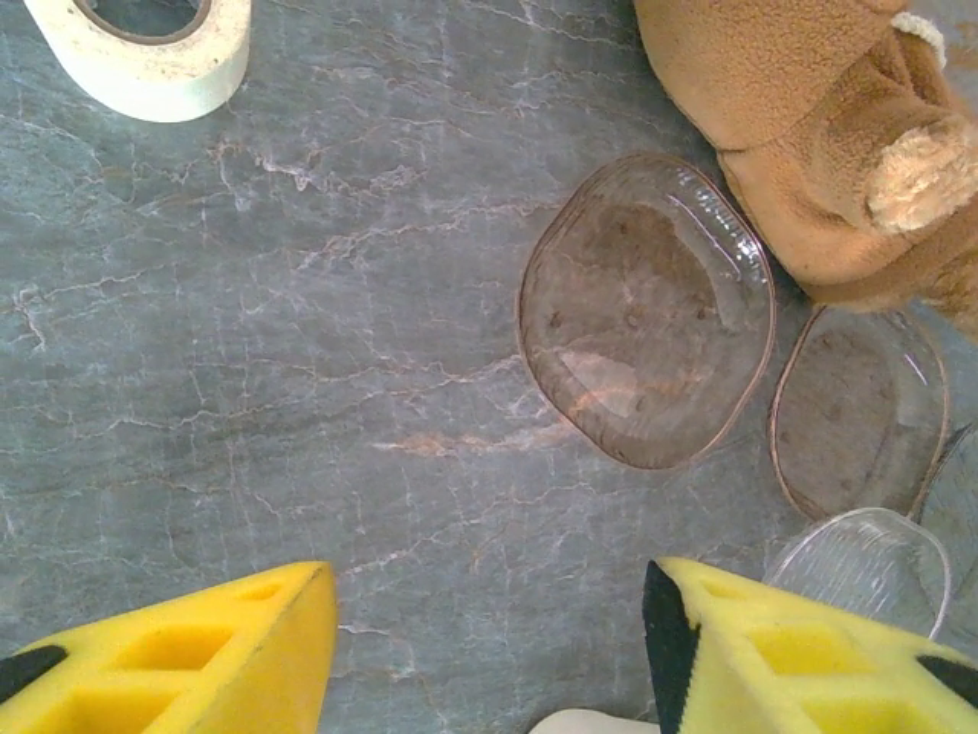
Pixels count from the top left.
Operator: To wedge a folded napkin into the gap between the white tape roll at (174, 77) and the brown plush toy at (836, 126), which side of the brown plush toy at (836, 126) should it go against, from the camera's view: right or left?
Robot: left
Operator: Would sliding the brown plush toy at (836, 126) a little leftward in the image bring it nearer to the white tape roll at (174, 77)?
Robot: yes
